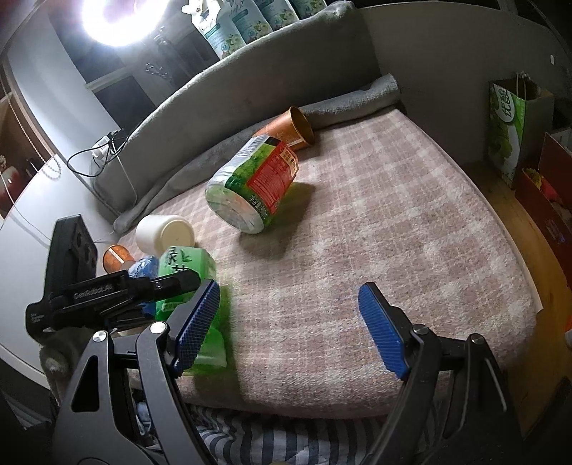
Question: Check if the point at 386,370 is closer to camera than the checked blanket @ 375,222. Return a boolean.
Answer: true

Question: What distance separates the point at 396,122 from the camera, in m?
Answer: 0.268 m

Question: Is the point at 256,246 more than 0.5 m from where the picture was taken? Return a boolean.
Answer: false

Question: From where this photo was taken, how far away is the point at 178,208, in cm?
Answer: 43.6 cm

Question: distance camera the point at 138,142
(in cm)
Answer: 41.1 cm

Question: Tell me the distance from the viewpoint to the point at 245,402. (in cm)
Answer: 13.9 cm

